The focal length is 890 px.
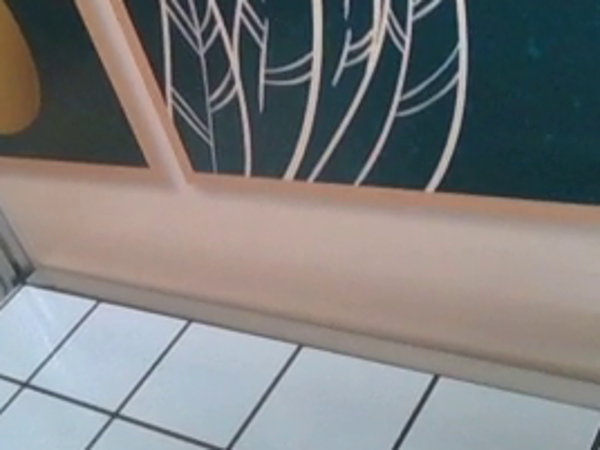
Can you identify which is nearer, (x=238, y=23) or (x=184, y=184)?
(x=238, y=23)

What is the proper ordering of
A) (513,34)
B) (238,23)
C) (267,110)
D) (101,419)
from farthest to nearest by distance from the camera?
(101,419)
(267,110)
(238,23)
(513,34)

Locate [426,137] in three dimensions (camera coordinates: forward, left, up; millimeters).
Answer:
(501, -66, 46)

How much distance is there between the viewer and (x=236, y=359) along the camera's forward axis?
624 mm

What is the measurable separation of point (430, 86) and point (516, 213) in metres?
0.086

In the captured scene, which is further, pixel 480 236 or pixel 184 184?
pixel 184 184

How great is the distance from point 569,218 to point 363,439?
17.2 cm

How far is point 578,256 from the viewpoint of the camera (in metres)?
0.502

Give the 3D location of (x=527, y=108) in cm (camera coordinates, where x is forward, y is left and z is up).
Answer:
(45.9, -10.8, 5.6)

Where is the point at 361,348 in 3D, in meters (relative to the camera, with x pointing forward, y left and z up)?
(0.600, -0.039, -0.083)

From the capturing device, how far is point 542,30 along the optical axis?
0.429 metres

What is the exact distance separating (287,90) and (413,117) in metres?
0.078

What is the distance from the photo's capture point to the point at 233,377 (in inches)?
24.00

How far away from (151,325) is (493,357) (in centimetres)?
25.6

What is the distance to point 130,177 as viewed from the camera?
25.99 inches

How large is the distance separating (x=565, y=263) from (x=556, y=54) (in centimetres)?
12.7

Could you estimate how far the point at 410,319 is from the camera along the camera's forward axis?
1.974 ft

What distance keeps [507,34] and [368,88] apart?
0.086 m

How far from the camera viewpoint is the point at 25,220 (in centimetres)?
78.7

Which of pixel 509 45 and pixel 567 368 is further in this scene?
pixel 567 368

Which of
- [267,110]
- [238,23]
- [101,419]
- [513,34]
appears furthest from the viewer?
[101,419]

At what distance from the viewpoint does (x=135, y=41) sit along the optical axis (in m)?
0.566

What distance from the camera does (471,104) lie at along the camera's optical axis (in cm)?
47.3
